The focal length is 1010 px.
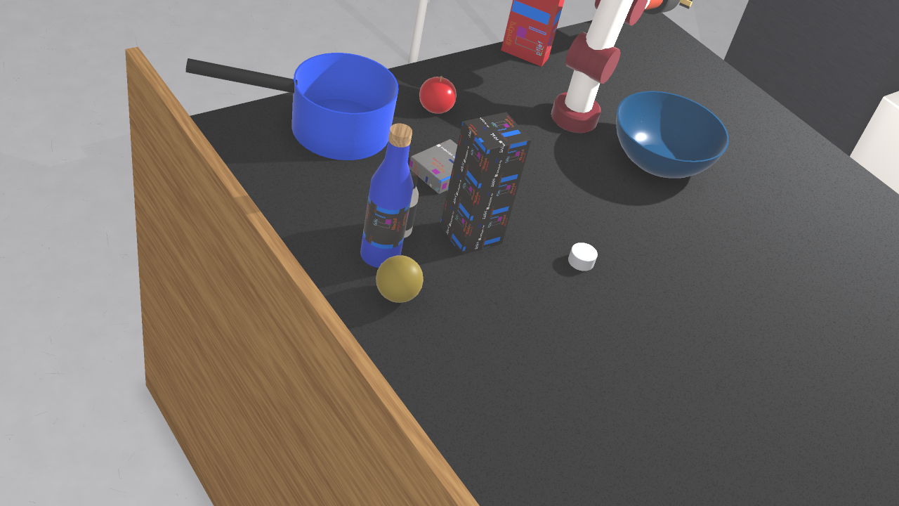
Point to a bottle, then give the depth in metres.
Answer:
(388, 200), 1.389 metres

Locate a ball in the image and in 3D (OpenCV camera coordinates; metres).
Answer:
(399, 279), at (-0.069, 0.036, 1.389)

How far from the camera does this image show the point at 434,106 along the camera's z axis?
1.74 metres

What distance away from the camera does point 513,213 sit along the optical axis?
1617 millimetres

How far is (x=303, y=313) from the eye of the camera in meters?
1.24

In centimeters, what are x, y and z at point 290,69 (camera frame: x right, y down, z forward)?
(-46.6, -53.8, 295.4)

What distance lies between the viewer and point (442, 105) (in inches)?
68.58

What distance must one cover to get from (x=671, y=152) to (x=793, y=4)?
4.526 feet

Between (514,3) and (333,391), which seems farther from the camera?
(514,3)

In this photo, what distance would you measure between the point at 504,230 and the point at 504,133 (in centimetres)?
18.0

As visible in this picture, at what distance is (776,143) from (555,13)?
48.0 cm

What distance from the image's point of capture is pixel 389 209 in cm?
139.9

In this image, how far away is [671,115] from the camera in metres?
1.82

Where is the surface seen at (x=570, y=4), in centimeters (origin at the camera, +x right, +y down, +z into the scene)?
(42.2, -86.4, 351.1)

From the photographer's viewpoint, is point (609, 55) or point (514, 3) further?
point (514, 3)

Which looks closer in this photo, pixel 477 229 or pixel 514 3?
pixel 477 229

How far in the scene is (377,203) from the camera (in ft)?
4.59

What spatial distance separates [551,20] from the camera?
1875mm

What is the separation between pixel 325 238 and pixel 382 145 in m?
0.24
